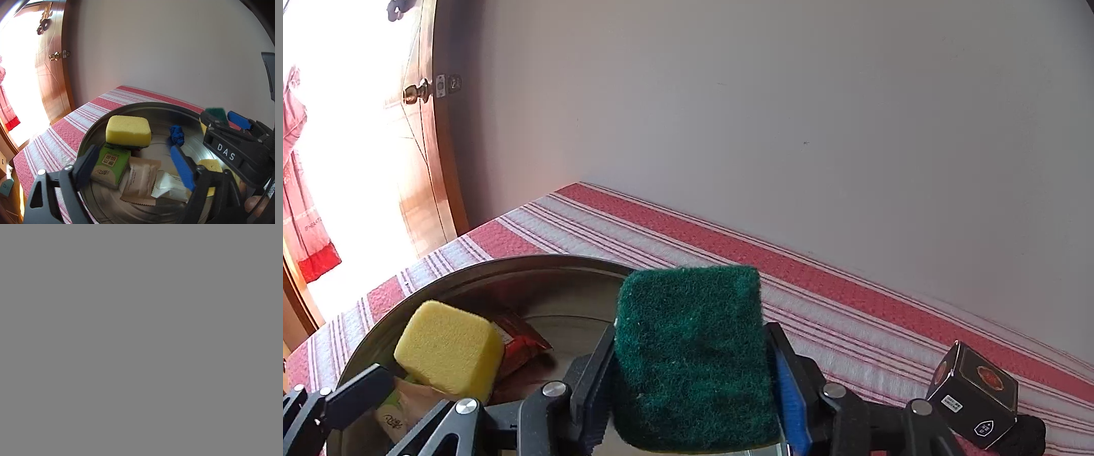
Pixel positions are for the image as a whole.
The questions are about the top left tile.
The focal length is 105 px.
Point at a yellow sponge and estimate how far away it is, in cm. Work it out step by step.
Location: (128, 132)
Edges: (106, 128), (151, 133)
Span in the image = √((151 − 106)² + (133 − 128)²) = 45 px
Actual span ≈ 6.6 cm
Depth = focal length × actual span ÷ span in the image = 105 × 6.6 ÷ 45 = 15.4 cm
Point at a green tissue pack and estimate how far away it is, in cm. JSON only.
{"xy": [111, 167], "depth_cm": 13.6}
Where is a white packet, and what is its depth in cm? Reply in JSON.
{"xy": [170, 188], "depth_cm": 11.4}
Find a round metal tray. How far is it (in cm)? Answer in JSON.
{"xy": [96, 131], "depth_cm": 16.2}
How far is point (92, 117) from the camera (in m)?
0.287
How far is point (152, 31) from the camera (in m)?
0.328
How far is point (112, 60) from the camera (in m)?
0.483
